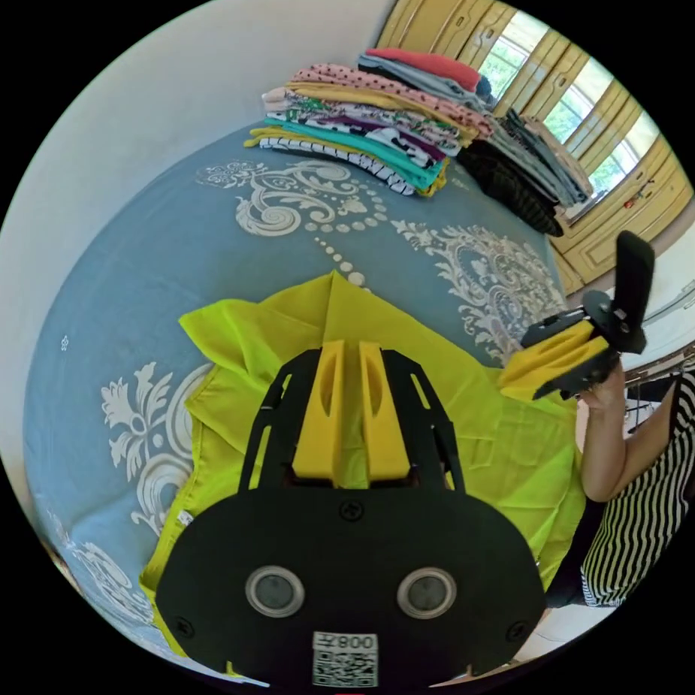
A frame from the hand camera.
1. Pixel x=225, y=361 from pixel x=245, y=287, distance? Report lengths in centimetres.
9.5 centimetres
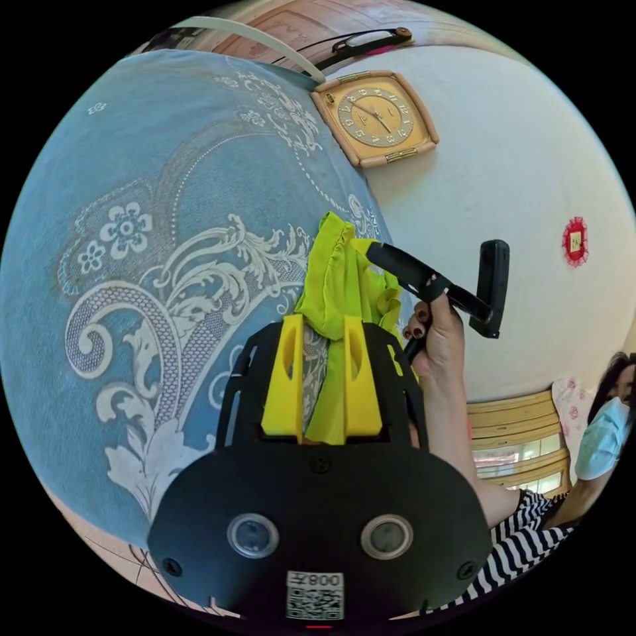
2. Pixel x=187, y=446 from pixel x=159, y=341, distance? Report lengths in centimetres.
7.1 centimetres
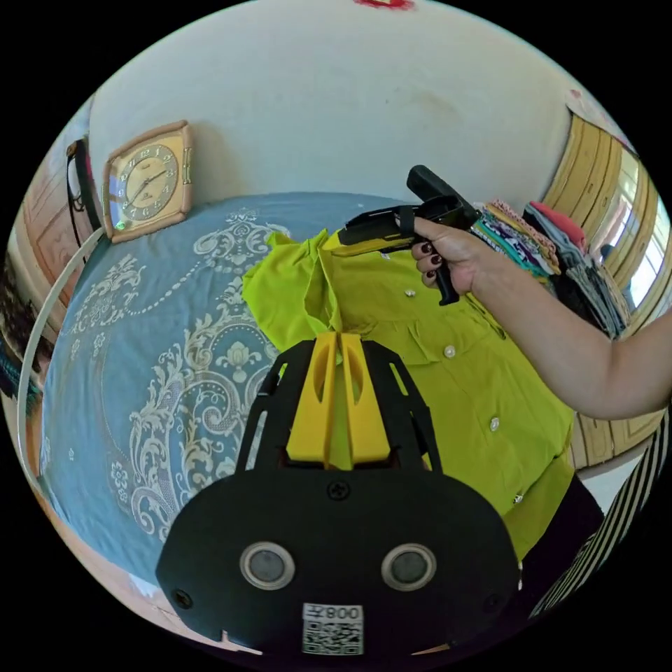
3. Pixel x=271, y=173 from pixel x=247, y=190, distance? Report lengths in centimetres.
10.6 centimetres
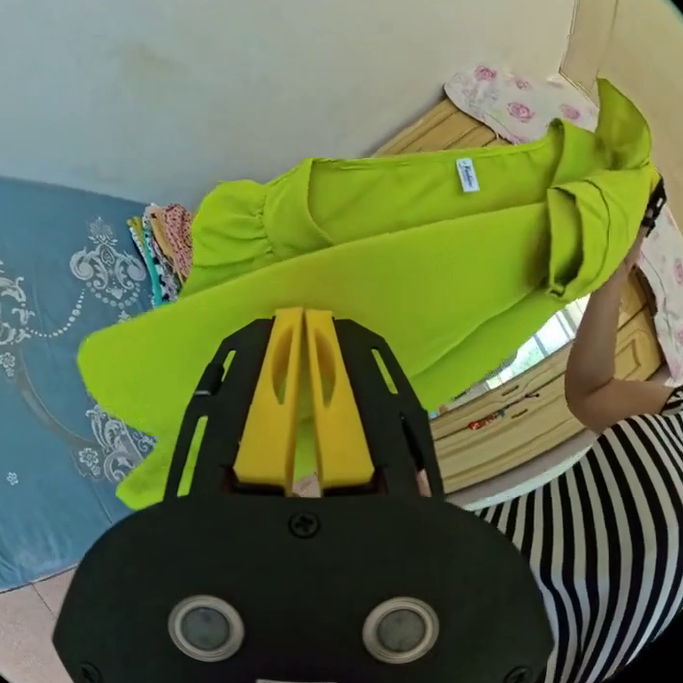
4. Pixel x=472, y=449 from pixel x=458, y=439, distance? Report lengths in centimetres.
10.7 centimetres
